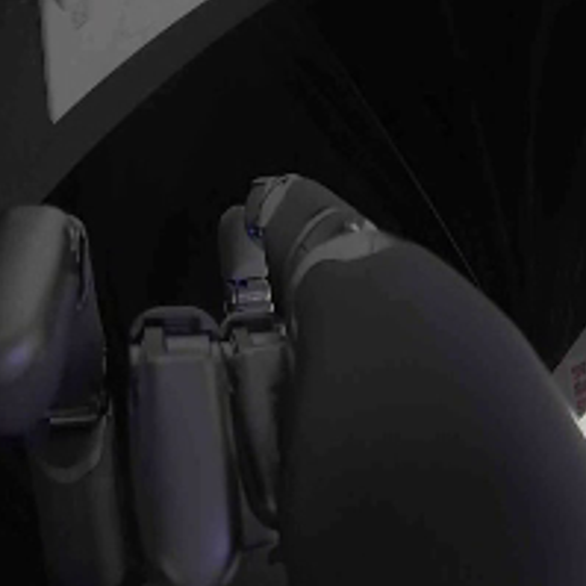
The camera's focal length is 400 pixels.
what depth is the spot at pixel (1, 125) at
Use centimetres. About 21.0 centimetres.
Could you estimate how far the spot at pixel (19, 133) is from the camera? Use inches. Around 9.3 inches.
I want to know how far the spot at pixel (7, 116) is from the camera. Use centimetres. Depth: 21.0 centimetres.
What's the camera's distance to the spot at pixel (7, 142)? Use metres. 0.230 metres from the camera.
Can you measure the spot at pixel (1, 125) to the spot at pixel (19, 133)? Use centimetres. Around 2.8 centimetres.
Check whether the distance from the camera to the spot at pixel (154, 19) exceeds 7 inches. yes
